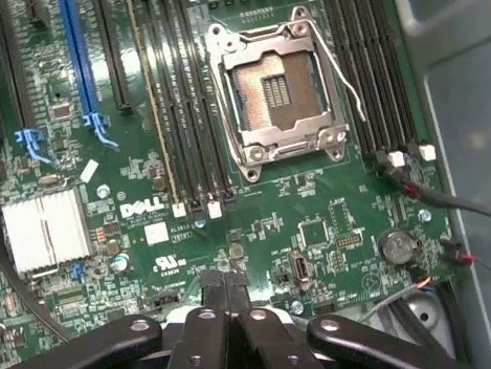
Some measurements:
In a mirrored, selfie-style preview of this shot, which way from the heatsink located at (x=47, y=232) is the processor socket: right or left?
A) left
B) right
A
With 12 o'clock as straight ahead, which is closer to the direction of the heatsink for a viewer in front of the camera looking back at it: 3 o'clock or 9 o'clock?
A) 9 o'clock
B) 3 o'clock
B
